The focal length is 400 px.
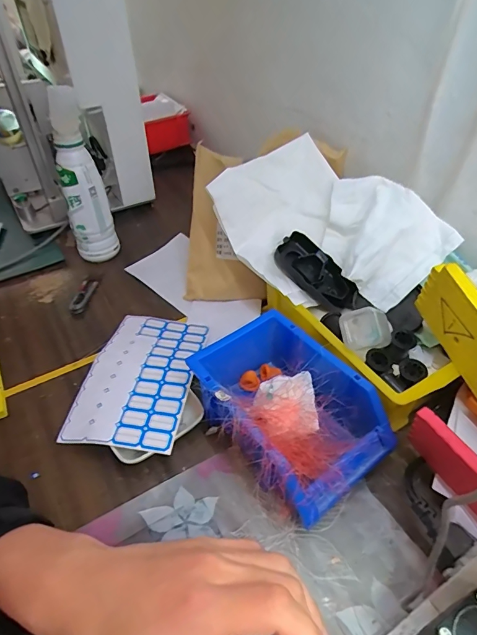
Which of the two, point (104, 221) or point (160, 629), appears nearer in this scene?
point (160, 629)

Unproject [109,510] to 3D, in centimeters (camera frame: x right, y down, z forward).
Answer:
(-11.8, 17.6, 36.0)

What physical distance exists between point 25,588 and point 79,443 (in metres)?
0.177

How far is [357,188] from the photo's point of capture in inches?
19.71

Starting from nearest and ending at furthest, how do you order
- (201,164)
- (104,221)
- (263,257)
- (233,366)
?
(233,366) → (263,257) → (201,164) → (104,221)

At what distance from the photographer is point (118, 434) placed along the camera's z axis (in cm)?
39.3

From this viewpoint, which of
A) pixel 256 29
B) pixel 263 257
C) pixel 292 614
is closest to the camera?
pixel 292 614

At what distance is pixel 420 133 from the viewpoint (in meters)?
0.470

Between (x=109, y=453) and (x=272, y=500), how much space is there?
0.165 meters

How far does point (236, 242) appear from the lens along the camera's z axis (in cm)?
50.2

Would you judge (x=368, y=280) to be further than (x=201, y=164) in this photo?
No

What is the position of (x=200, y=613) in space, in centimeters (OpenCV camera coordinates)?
(-1.8, 13.9, 18.6)

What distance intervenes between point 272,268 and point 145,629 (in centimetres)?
38.9

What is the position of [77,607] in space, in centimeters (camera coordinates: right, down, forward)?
(-8.5, 15.4, 20.9)

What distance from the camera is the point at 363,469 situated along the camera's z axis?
35.9cm

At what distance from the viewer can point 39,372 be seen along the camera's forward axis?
486mm

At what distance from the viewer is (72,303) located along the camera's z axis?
56.2 centimetres

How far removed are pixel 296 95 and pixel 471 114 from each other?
2.567 feet

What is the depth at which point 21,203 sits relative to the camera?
70.1 centimetres

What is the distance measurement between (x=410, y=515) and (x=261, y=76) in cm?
100.2

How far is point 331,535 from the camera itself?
0.348 metres

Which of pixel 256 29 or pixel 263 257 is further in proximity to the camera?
pixel 256 29

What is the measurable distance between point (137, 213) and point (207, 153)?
0.290m
